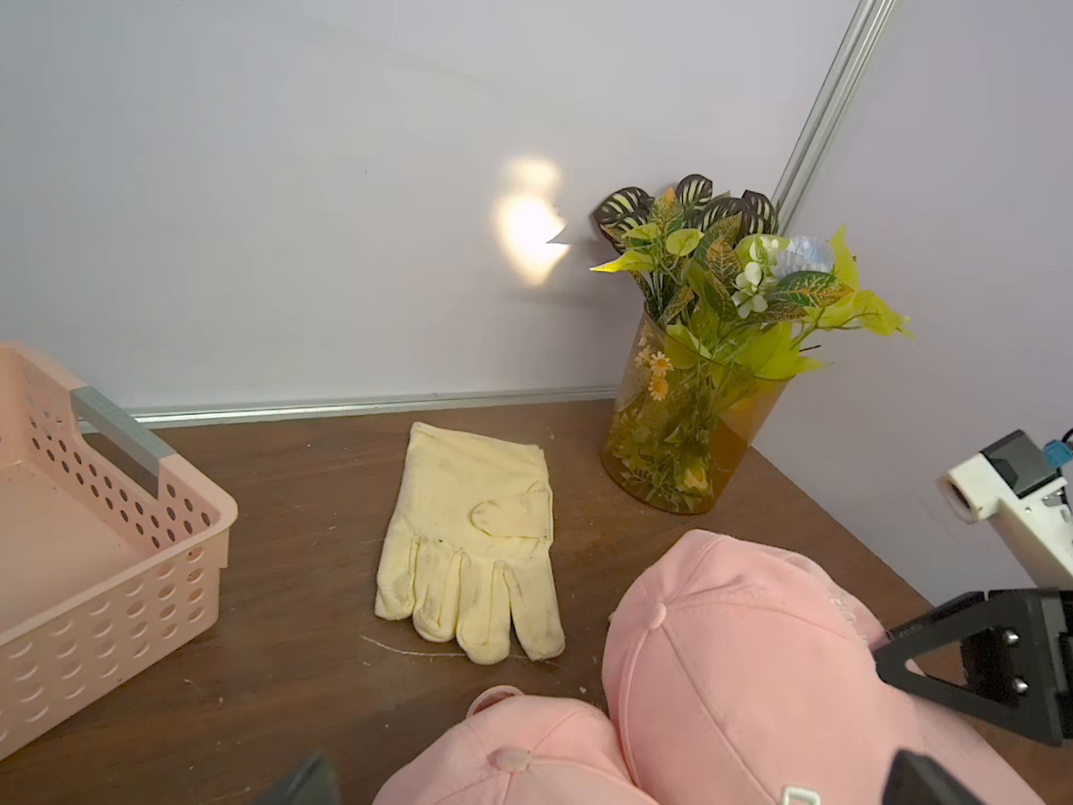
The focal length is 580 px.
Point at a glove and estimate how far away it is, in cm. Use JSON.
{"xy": [466, 576], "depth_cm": 42.9}
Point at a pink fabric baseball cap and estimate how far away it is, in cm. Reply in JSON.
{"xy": [765, 727], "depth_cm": 26.3}
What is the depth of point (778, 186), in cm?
75.1
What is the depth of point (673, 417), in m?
0.569
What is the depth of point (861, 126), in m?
0.689
